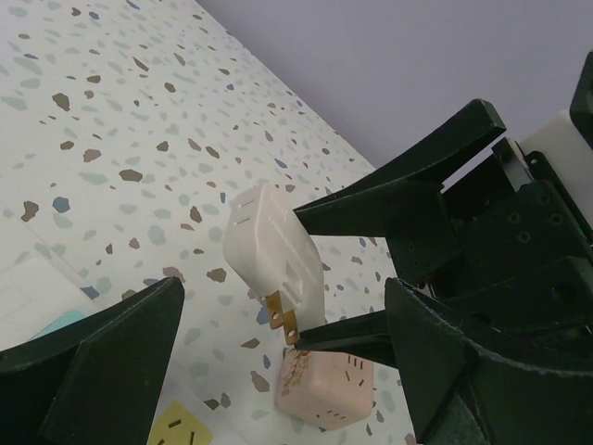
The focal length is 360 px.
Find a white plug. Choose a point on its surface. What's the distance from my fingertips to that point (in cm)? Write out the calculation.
Where the fingertips would meet: pixel (282, 285), depth ≈ 14.8 cm
White plug: pixel (271, 249), depth ≈ 15.0 cm
Ahead = object depth - fingertip depth = 15.0 - 14.8 = 0.2 cm
Right of the fingertips ≈ -0.5 cm
Down from the fingertips ≈ -1.4 cm
Total distance = sqrt(ahead^2 + right^2 + down^2) = sqrt(0.2^2 + (-0.5)^2 + (-1.4)^2) = 1.5 cm
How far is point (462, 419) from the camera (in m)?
0.08
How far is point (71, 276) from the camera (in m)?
0.26
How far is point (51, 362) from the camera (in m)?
0.07
